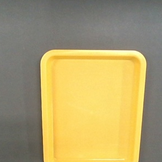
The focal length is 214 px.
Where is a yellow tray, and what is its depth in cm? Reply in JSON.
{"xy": [92, 111], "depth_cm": 58.7}
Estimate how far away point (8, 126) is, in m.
0.602
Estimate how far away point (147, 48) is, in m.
0.550
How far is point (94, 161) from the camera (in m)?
0.618
